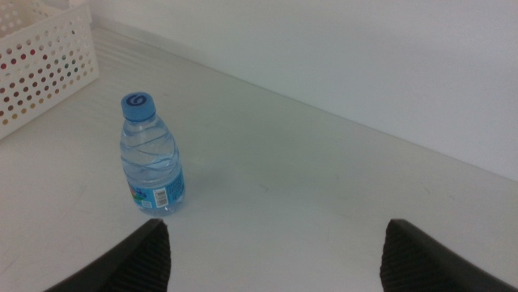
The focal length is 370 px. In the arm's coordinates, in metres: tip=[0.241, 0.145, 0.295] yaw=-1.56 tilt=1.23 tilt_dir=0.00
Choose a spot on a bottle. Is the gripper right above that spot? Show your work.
Bottle: pixel (151, 158)
Where the gripper would land: below the picture
Gap right in the picture ≈ -0.117 m
Gap up in the picture ≈ 0.224 m
Picture right, in the arm's axes = (cos(yaw), sin(yaw)) = (cos(-1.56), sin(-1.56)) = (0.011, -1.000)
Picture up, in the arm's axes = (-sin(yaw), cos(yaw)) = (1.000, 0.011)
Move = gap right × picture right + gap up × picture up = -0.117 × (0.011, -1.000) + 0.224 × (1.000, 0.011) = (0.223, 0.119) m
Target = tip + move = (0.241, 0.145) + (0.223, 0.119) = (0.464, 0.264) m
Length of the move = √(0.223² + 0.119²) = 0.253 m
Lined up (within 0.02 m)? 0.253 ≥ 0.02, so no
